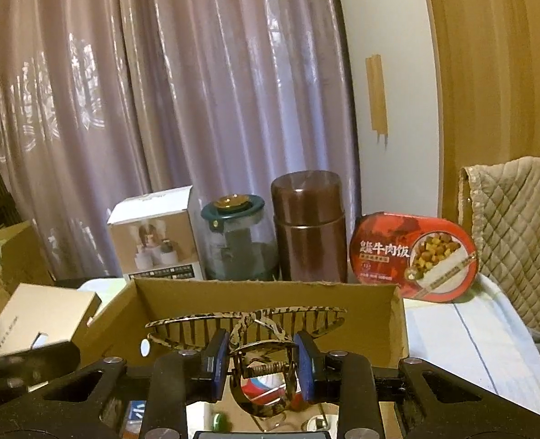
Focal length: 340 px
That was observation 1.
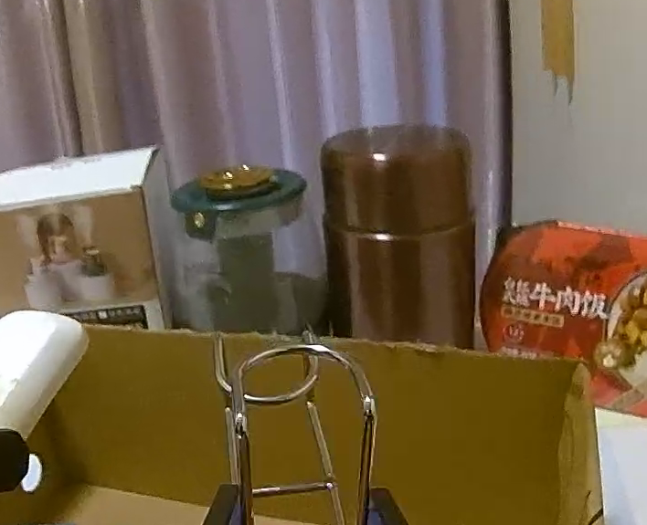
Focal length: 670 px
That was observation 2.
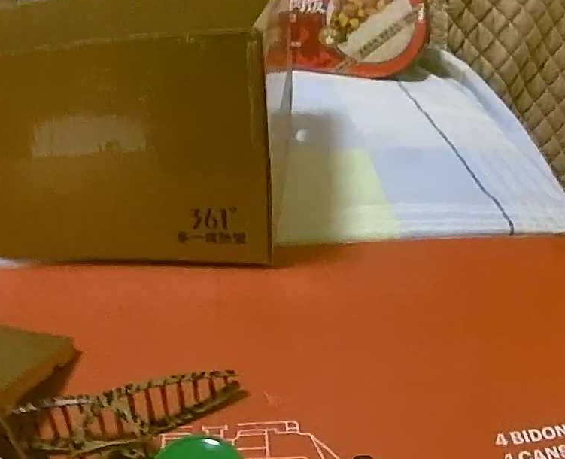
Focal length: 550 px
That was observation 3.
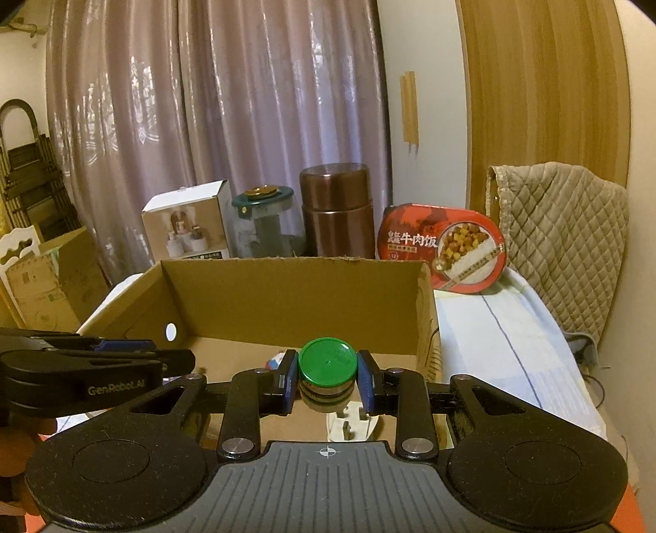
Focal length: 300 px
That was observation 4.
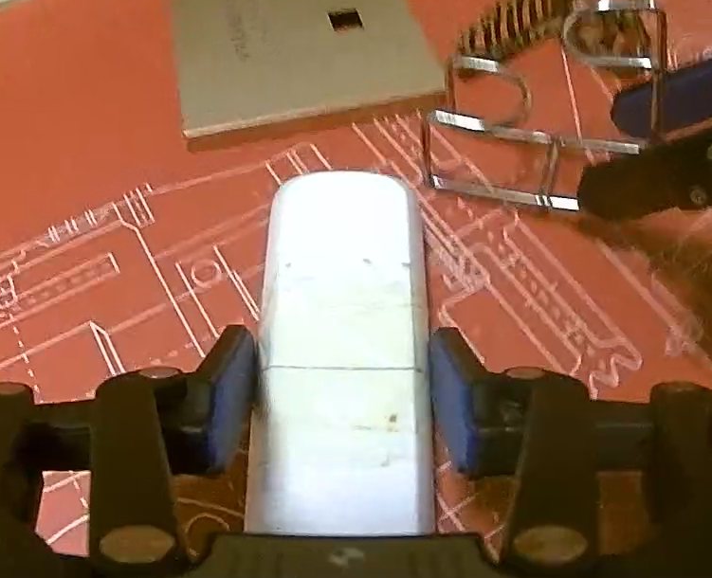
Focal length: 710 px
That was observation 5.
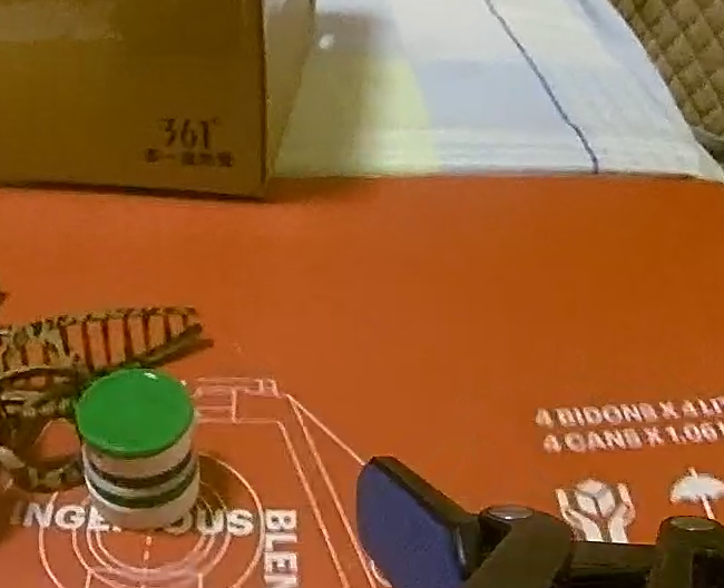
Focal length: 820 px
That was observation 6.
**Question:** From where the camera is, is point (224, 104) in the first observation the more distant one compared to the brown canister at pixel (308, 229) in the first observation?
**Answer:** yes

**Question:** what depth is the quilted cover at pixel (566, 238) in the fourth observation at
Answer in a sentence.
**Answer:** The camera sees the quilted cover at pixel (566, 238) in the fourth observation at a depth of 0.477m.

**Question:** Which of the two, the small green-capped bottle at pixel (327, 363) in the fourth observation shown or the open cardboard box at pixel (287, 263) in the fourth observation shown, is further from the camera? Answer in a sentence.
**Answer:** Comparing how far the small green-capped bottle at pixel (327, 363) in the fourth observation shown and the open cardboard box at pixel (287, 263) in the fourth observation shown are from the camera, the farther is the open cardboard box.

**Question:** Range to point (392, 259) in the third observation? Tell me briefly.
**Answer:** Point (392, 259) in the third observation sits 0.316m from the camera.

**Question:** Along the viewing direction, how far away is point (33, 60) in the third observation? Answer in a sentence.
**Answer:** The photo places point (33, 60) in the third observation at a depth of 0.244m.

